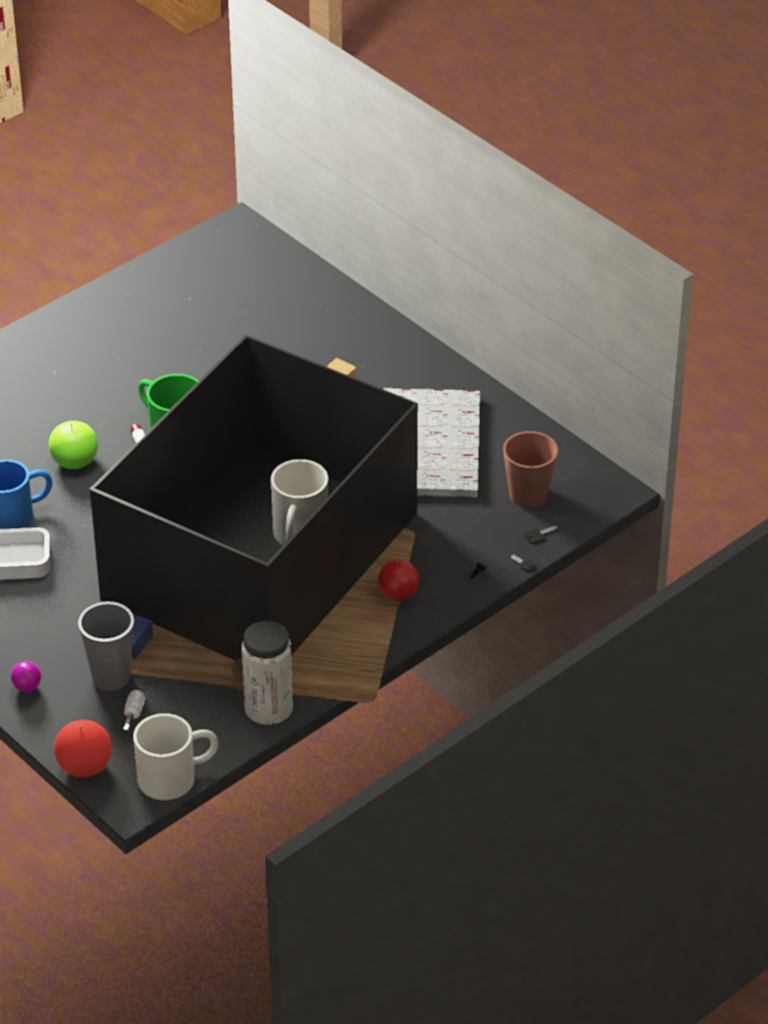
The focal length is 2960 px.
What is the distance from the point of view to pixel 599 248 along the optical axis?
4.314 meters

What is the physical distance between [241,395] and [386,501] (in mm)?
304

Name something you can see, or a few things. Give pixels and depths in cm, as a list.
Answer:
- screwdriver (133, 708): 413.5 cm
- cup (529, 467): 439.5 cm

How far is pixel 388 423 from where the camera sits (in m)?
4.362

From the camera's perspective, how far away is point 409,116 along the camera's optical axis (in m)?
4.527

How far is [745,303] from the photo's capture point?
6.113 metres

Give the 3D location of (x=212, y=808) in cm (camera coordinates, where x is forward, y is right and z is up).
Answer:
(510.5, -29.6, -51.1)

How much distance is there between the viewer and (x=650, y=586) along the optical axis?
4626mm

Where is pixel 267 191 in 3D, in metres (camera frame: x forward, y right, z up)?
(4.948, -0.195, 0.535)

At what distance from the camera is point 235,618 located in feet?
13.681

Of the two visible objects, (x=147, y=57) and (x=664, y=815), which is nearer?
(x=664, y=815)

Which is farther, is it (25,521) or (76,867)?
(76,867)

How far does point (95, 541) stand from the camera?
4240mm

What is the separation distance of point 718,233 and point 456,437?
1887 millimetres

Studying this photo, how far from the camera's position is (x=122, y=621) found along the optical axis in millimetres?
4167

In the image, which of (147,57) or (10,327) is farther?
(147,57)

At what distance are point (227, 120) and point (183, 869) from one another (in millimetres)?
2164

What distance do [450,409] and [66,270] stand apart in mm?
1797
